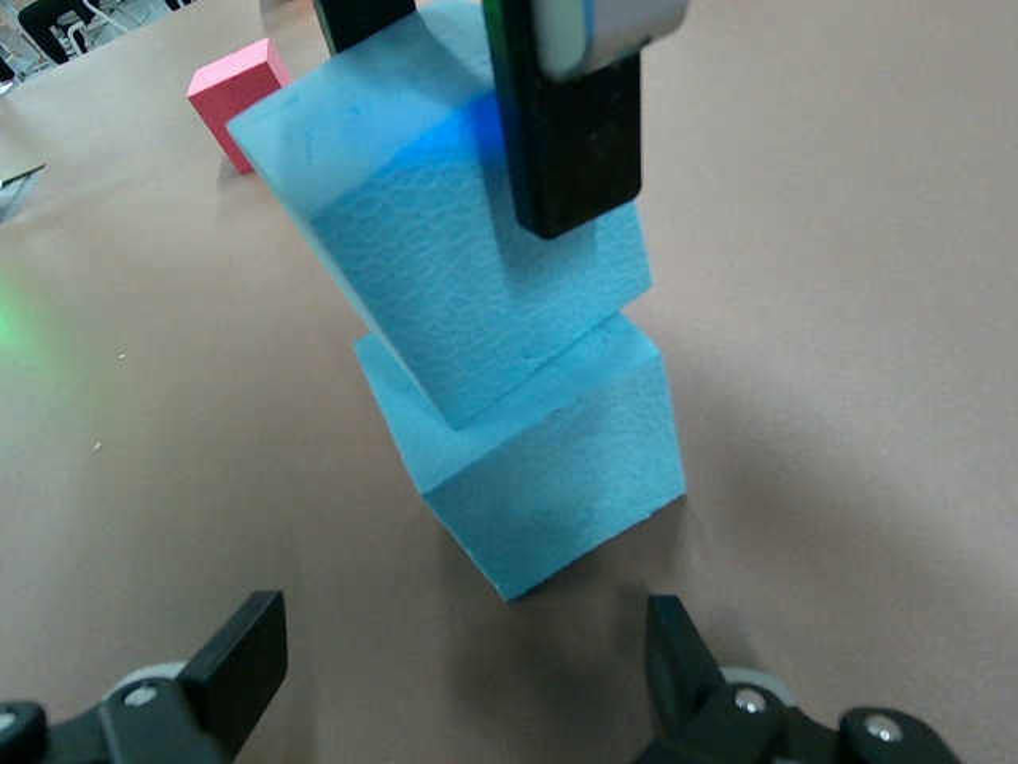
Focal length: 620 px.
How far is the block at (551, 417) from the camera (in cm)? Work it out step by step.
Real size ~ 5.9 cm
Edge pixels: (412, 480), (663, 367)
Size in the image = sqrt((663 - 412)**2 + (480 - 367)**2) = 275 px
Distance = focal length * real size / size in the image = 620 * 5.9 / 275 = 13.3 cm
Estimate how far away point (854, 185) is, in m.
0.234
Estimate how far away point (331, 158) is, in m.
0.100
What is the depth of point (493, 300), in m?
0.118
